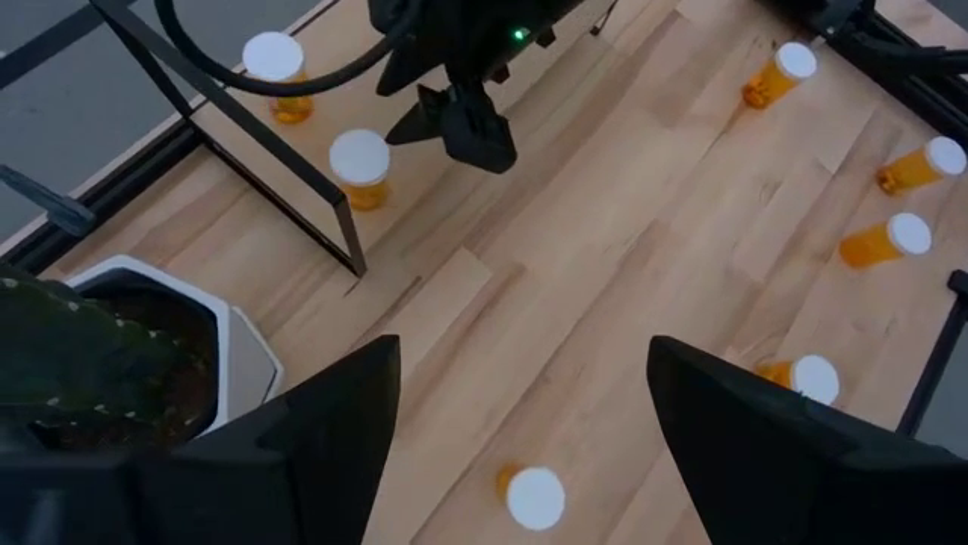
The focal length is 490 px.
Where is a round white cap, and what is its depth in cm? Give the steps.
Location: (536, 491)
Edges: (507, 499), (564, 499)
Span in the image = 564 - 507 = 57 px
Real span ~ 4.4 cm
Distance from the camera = focal length * real span / span in the image = 490 * 4.4 / 57 = 37.8 cm
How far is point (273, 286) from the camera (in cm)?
44.0
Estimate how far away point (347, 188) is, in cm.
39.3
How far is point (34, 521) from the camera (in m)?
0.04
